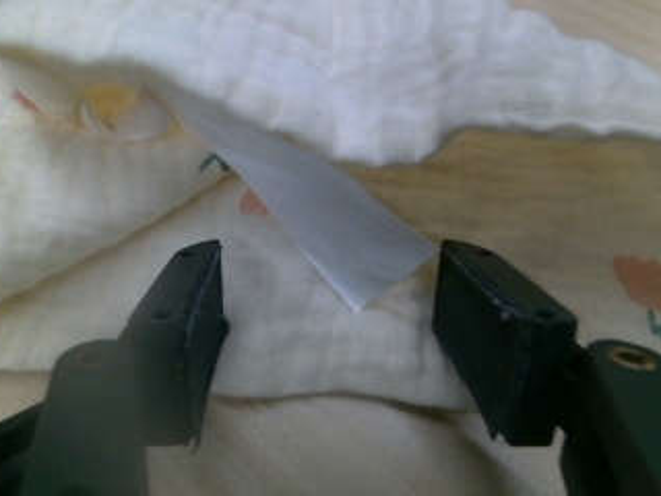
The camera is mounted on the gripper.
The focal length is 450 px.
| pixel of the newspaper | Not visible. |
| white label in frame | Yes. |
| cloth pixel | (63, 230) |
